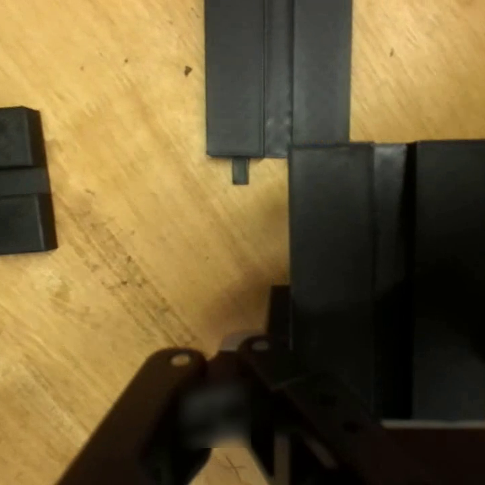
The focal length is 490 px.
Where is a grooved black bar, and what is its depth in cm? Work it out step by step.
Pixel: (231, 137)
Endpoints: (206, 78), (263, 78)
Size in the image = 263 - 206 = 57 px
Physical size ~ 2.5 cm
Depth = focal length * physical size / size in the image = 490 * 2.5 / 57 = 21.5 cm
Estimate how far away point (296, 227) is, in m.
0.141
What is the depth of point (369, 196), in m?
0.141
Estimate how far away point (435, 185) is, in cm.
14.4
